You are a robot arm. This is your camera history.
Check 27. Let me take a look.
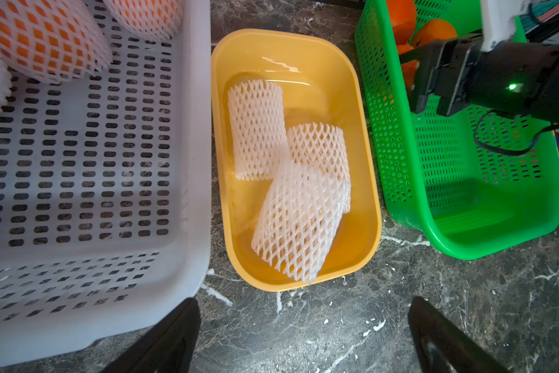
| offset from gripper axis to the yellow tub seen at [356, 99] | 0.06 m to the right / 0.06 m up |
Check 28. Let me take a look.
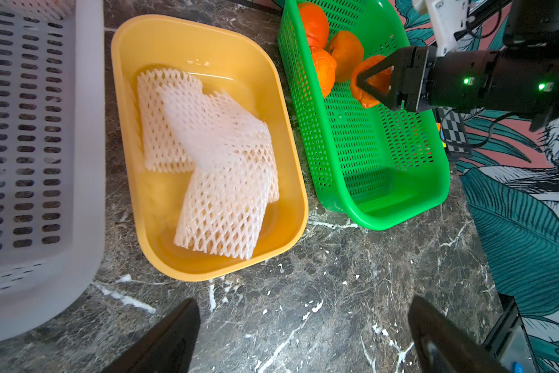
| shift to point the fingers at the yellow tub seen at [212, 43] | 0.10 m to the left / 0.11 m up |
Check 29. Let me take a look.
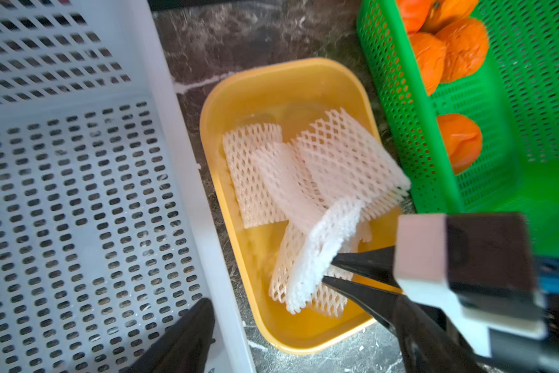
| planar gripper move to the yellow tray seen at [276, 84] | 0.03 m to the left / 0.08 m up |
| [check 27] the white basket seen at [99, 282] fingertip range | 0.16 m |
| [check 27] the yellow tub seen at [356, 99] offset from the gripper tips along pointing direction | 0.20 m |
